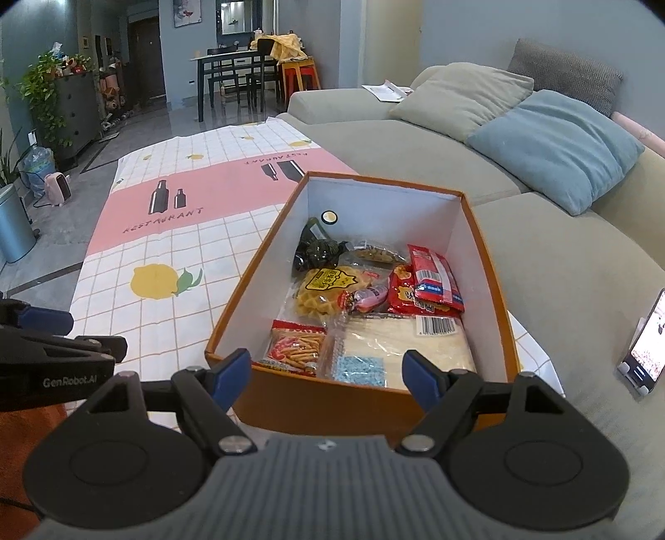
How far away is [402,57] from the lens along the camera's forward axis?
226.4 cm

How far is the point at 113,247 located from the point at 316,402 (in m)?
0.481

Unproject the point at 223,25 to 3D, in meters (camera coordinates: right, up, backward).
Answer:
(-1.639, 3.943, -3.370)

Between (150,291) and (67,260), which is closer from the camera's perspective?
(150,291)

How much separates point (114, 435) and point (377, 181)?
1.276ft

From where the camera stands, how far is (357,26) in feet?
6.510

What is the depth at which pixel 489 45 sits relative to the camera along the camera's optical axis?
3.272ft

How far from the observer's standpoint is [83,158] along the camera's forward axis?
223.9cm

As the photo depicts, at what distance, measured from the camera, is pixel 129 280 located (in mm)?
397

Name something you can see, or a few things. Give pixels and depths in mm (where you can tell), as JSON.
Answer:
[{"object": "orange box", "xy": [349, 401], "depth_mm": 188}, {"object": "phone", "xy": [648, 345]}, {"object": "grey sofa", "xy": [540, 249], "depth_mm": 469}, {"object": "waffle pack", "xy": [328, 291], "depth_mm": 336}, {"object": "wide pale bag", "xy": [399, 345]}]

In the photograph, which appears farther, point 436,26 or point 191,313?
point 436,26

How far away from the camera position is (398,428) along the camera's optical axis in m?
0.206

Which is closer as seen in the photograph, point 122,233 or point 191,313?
point 191,313

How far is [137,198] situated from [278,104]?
308.6cm

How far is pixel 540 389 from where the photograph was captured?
0.071 metres

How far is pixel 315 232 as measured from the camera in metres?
0.432

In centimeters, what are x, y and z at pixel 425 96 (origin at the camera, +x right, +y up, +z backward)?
(36.4, 69.6, -98.3)

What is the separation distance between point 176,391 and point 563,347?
1.424 feet
